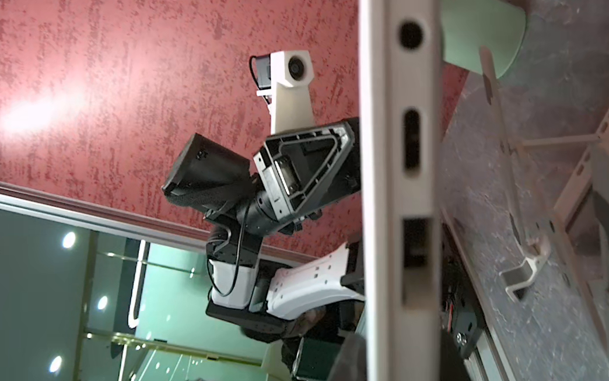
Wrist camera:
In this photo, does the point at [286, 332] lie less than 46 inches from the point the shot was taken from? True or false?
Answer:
true
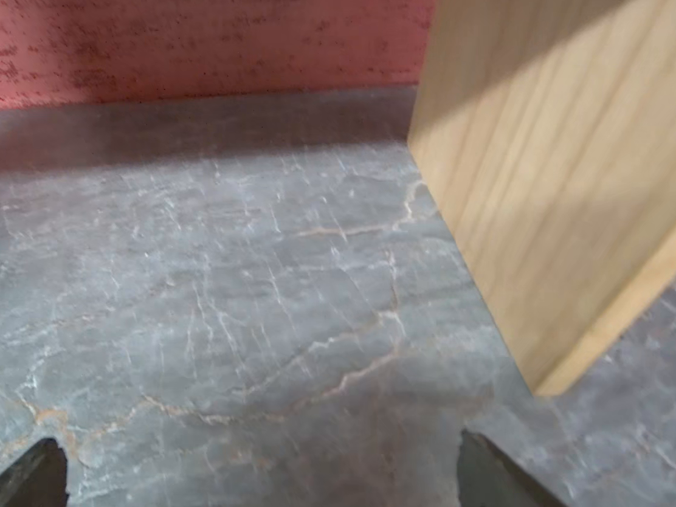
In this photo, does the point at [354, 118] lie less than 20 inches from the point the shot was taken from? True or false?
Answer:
true
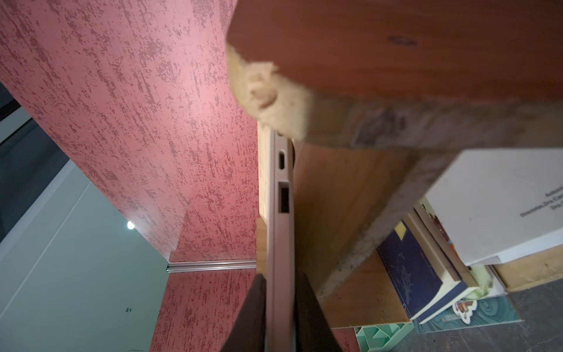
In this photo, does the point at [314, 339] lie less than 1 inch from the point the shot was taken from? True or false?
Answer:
false
